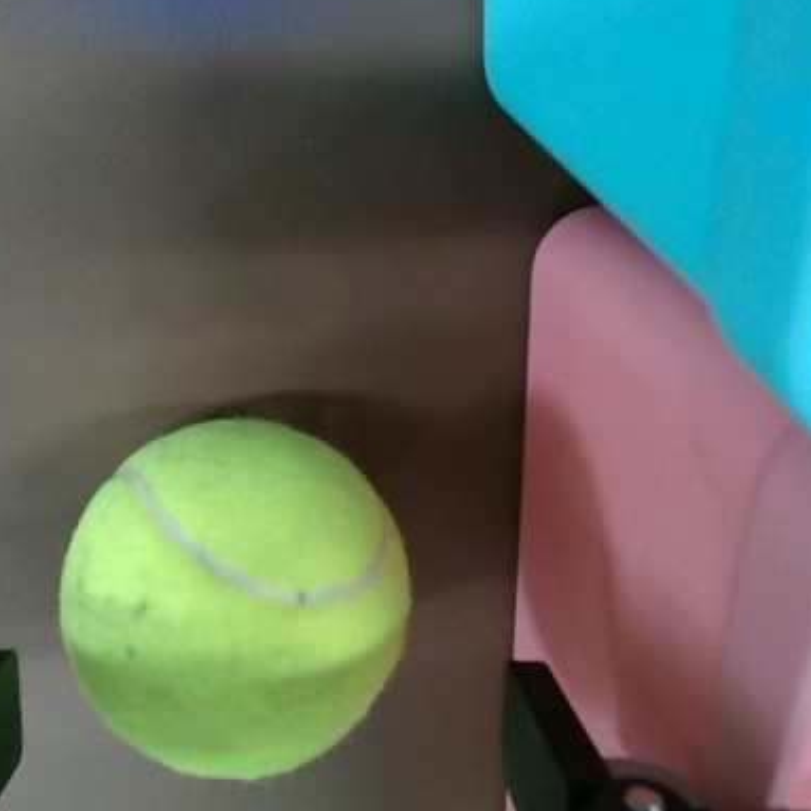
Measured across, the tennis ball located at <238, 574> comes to 0.06 m.
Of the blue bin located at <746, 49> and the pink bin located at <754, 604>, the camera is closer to the blue bin.
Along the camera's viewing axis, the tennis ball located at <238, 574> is 0.14 m out.
